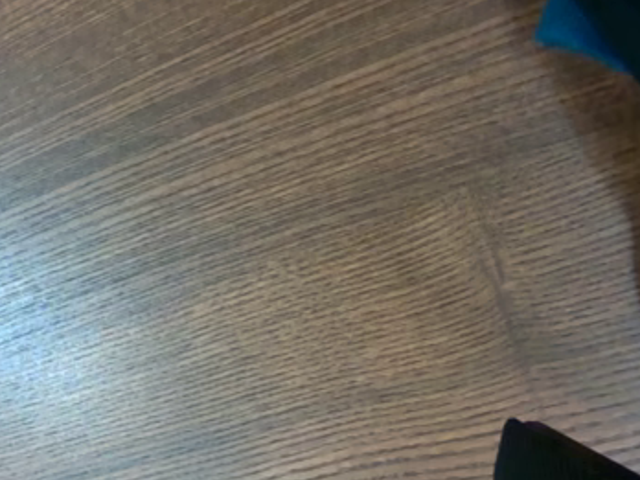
whether the spot at 416,107 is farther from the viewer than the spot at 537,451
(Y/N)
Y
Where along the depth axis is the spot at 297,297, counting from the camera?
around 192 mm
Can you estimate how far the spot at 297,297 is from the spot at 295,273?
around 8 mm
From where this photo was taken, how far away is the spot at 409,54?
around 185 mm
the depth at the spot at 558,85?
around 182 mm
